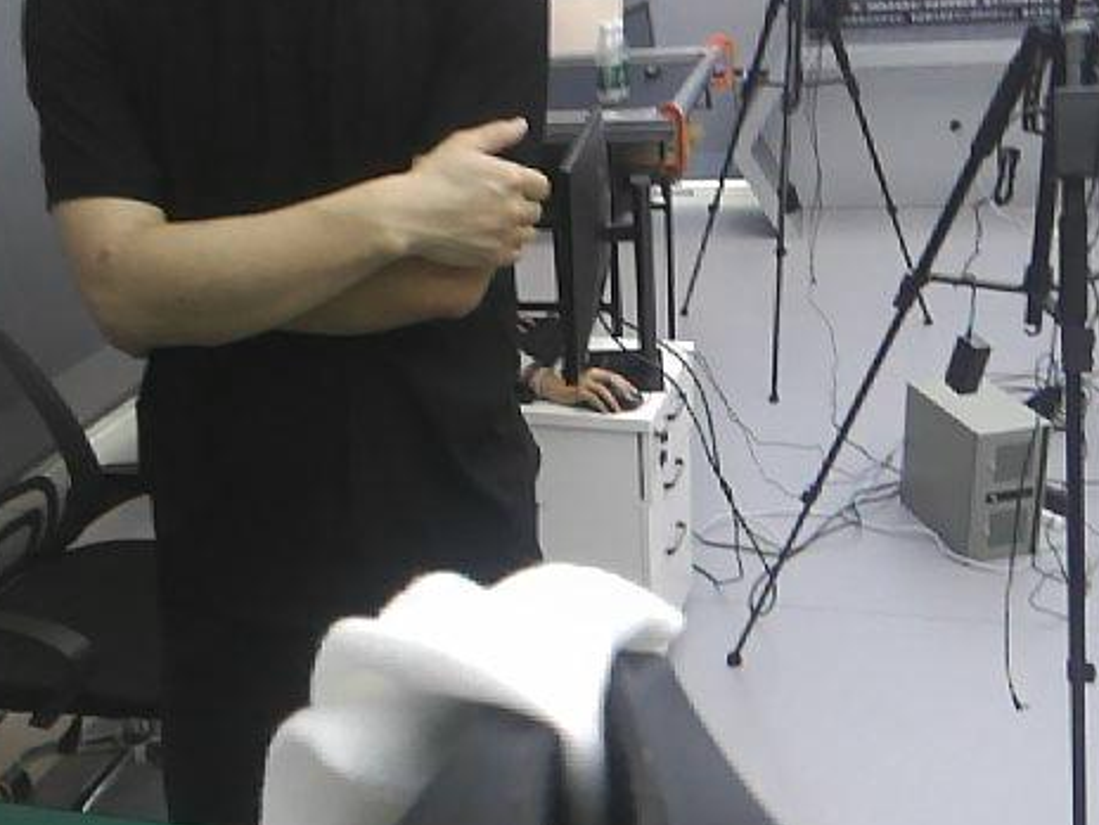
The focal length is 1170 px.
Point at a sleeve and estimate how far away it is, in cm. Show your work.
Position in the image: (95, 155)
Edge pixels: (29, 96), (124, 79)
Size in pixels = √((124 − 29)² + (96 − 79)²) = 97 px
Actual size ≈ 8.3 cm
Distance = focal length × actual size ÷ size in pixels = 1170 × 8.3 ÷ 97 = 100.1 cm
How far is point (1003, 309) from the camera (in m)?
3.77
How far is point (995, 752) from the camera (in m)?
2.12
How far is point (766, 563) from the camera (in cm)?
276.0
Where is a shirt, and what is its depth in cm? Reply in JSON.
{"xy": [207, 84], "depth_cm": 96.0}
